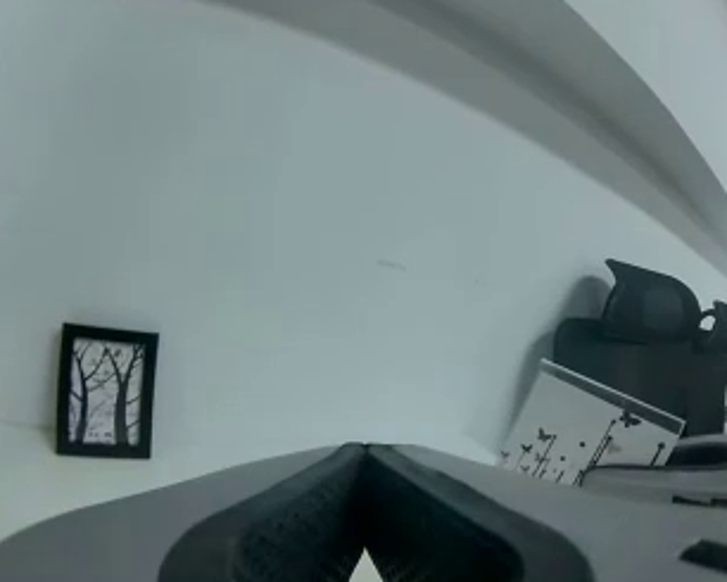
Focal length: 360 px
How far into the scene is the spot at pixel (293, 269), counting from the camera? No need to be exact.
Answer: About 462 millimeters
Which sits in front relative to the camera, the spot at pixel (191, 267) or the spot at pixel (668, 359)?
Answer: The spot at pixel (191, 267)
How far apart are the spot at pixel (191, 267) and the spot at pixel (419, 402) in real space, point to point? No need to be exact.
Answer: About 408 millimeters
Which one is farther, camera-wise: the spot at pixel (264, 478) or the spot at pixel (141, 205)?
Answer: The spot at pixel (141, 205)
